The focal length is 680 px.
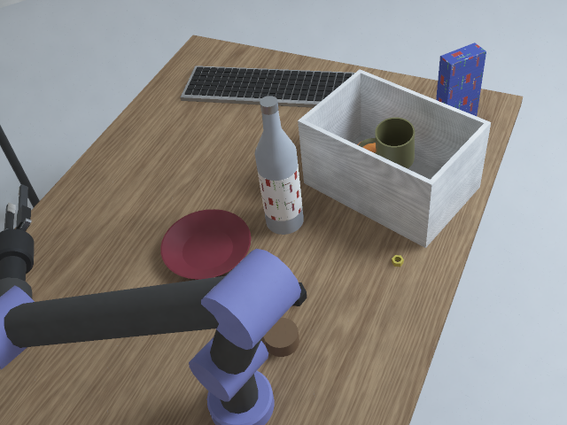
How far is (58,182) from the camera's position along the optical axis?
1.499 meters

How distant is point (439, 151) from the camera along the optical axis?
4.510 feet

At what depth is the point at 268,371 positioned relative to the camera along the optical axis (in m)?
1.132

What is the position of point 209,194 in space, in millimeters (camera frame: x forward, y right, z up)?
(1430, -157, 38)

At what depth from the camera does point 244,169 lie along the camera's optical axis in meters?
1.472

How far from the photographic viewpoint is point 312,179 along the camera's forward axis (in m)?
1.396

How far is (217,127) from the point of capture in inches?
62.17

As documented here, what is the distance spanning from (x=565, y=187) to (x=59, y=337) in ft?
5.816

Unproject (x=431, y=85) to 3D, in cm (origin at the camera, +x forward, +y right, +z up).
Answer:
(161.1, 35.4, 30.3)

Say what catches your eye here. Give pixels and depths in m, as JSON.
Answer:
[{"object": "keyboard", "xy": [261, 85], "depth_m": 1.645}, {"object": "mug", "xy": [394, 136], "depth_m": 1.340}, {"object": "cylinder", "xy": [282, 338], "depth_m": 1.139}, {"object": "plate", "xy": [205, 243], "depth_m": 1.331}]

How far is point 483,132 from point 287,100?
0.521 meters

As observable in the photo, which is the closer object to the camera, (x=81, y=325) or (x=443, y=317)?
(x=81, y=325)

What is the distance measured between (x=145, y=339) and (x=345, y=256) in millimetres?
398

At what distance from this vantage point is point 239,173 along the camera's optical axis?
1.466 metres

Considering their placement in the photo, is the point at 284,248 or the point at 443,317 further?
the point at 284,248

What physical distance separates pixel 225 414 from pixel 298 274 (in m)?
0.315

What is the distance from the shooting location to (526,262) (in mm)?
1980

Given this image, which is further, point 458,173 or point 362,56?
point 362,56
